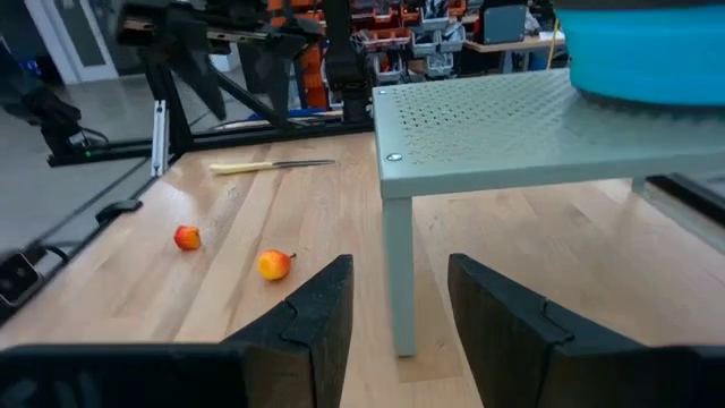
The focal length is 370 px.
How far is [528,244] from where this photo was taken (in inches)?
15.13

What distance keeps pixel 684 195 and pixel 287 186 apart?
0.51 m

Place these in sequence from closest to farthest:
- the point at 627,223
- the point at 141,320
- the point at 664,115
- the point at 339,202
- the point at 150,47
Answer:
the point at 664,115, the point at 150,47, the point at 141,320, the point at 627,223, the point at 339,202

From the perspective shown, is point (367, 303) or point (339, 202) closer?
point (367, 303)

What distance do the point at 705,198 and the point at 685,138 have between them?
0.27 meters

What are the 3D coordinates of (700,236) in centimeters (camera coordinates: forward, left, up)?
(36.6, -33.7, -2.9)

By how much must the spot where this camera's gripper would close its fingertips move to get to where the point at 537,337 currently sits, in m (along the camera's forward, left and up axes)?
(-0.048, -0.018, -0.003)

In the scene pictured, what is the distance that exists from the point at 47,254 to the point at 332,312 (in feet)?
1.75

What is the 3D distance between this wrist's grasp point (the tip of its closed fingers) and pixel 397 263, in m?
0.12

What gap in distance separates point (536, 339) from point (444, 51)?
241.3 centimetres

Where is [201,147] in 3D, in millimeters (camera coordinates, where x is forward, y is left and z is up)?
(764, 341, 124)

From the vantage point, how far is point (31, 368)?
36 mm

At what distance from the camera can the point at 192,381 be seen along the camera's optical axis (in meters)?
0.04

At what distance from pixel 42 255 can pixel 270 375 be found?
53.0 cm

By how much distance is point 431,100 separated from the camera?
337mm

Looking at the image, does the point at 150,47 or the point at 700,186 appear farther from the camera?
the point at 700,186

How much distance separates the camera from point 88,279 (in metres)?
0.41

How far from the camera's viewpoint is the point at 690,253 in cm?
34.8

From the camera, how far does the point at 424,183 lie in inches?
7.93

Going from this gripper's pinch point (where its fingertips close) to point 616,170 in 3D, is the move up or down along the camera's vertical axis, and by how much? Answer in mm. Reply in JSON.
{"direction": "up", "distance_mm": 38}

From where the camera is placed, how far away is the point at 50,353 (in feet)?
0.12

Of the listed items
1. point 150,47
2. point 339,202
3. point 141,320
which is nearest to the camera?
point 150,47

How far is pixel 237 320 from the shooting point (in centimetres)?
33.1

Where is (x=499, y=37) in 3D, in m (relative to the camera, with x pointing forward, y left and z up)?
(2.189, -0.803, 1.012)

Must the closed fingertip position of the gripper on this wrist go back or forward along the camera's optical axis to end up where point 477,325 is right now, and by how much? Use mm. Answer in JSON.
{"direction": "back", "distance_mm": 24}

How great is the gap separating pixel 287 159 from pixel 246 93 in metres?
0.16

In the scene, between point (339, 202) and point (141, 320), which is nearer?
point (141, 320)
